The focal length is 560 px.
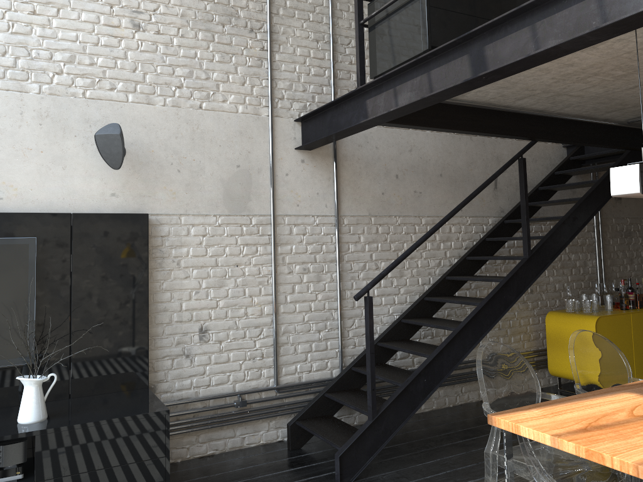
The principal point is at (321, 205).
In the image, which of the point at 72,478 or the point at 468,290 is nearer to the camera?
the point at 72,478

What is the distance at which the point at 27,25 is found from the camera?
364cm

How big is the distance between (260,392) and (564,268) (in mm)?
3561

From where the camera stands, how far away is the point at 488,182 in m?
4.20

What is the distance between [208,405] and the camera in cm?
400

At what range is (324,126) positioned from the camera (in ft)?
13.7

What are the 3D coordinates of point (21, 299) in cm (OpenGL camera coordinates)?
(-181, -57, -335)

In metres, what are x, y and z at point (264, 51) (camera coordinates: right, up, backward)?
(-0.46, 1.23, -4.44)

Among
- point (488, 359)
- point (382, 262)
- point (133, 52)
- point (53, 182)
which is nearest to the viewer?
point (488, 359)

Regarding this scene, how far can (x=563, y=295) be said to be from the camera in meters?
5.83

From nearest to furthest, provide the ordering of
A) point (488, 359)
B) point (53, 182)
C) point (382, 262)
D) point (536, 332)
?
point (488, 359), point (53, 182), point (382, 262), point (536, 332)

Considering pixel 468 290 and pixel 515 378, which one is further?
pixel 468 290

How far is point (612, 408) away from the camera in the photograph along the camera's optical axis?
7.78 feet

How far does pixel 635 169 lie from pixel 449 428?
2.96 metres

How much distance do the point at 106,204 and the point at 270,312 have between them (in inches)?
56.8

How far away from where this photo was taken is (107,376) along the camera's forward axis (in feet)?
11.8

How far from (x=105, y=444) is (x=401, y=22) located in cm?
295

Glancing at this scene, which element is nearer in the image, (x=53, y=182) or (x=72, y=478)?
(x=72, y=478)

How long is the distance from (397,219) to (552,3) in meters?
2.74

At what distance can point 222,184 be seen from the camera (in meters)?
4.17

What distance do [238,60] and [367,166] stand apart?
4.57 ft

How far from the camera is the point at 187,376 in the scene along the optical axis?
393cm

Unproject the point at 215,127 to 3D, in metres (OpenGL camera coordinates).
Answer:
(-0.80, 0.59, -4.19)
